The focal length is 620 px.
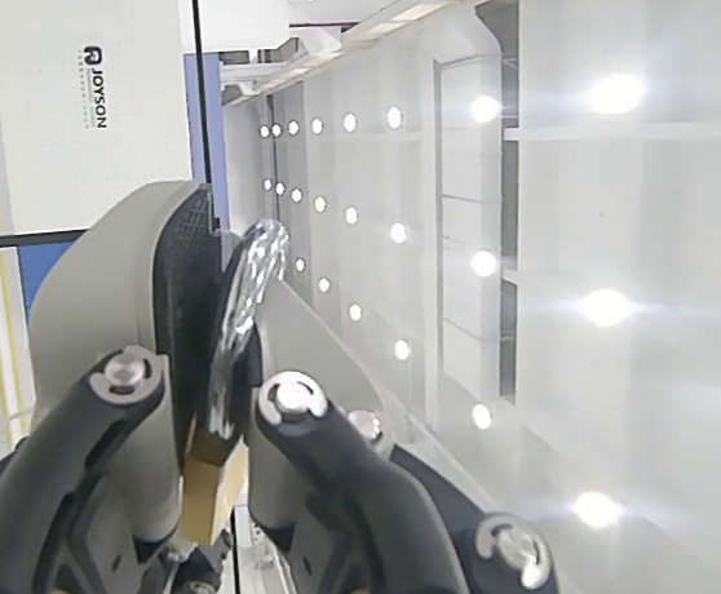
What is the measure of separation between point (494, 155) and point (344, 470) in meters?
5.106

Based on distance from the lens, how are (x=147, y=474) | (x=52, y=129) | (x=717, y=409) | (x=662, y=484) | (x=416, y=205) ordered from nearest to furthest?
(x=147, y=474), (x=52, y=129), (x=717, y=409), (x=662, y=484), (x=416, y=205)

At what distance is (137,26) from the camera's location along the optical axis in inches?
102.81

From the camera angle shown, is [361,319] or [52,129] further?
[361,319]

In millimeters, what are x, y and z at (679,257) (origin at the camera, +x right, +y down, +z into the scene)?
(1753, -229, 3827)

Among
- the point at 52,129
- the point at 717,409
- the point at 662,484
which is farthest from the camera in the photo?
the point at 662,484

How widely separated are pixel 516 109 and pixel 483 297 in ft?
4.906

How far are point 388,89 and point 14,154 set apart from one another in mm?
4007

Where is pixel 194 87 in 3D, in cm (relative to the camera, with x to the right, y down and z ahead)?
(-78.6, -101.8, 284.7)

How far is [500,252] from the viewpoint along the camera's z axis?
5.113m

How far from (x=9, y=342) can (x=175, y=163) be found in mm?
1242

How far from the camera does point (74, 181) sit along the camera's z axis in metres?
2.734

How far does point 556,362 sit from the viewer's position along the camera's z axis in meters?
4.753

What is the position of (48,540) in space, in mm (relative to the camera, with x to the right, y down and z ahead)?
(-37, 29, 69)

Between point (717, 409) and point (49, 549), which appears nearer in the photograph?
point (49, 549)

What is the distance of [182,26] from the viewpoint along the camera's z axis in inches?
105.49

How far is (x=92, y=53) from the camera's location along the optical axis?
2.587 metres

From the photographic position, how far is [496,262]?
5.154 metres

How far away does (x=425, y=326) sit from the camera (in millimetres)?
6034

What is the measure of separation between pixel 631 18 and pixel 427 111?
78.37 inches

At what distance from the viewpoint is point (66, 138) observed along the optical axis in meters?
2.666

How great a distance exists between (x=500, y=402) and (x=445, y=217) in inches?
62.59

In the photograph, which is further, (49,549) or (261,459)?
(261,459)
